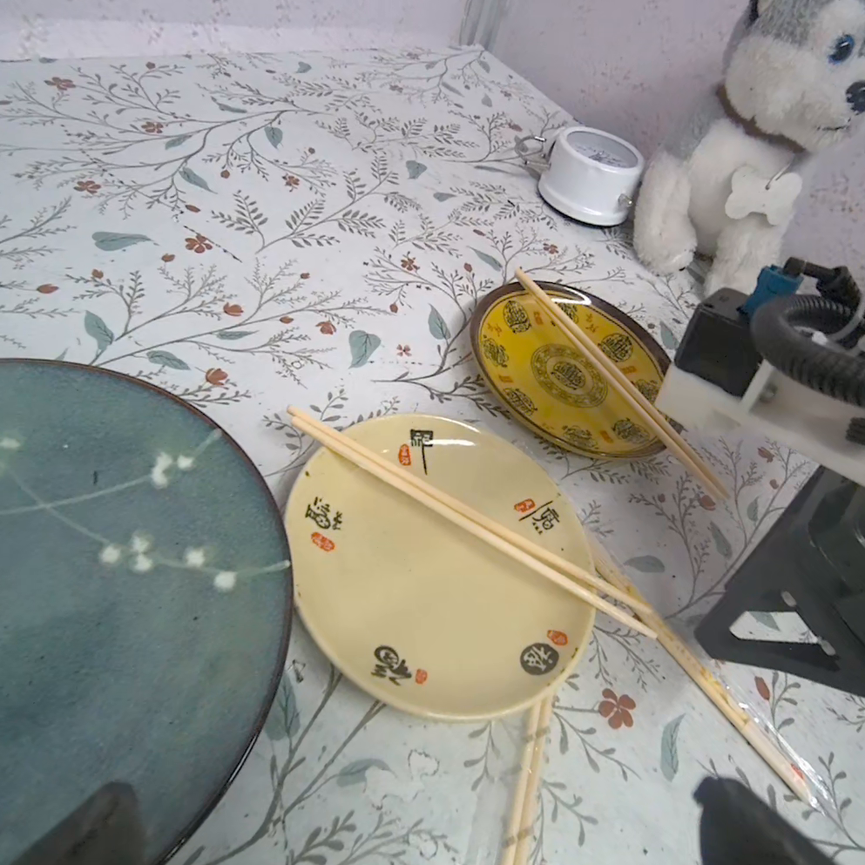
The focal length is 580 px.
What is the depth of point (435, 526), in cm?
28.8
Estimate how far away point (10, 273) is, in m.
0.32
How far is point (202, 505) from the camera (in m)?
0.25
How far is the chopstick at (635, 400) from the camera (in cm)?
36.4
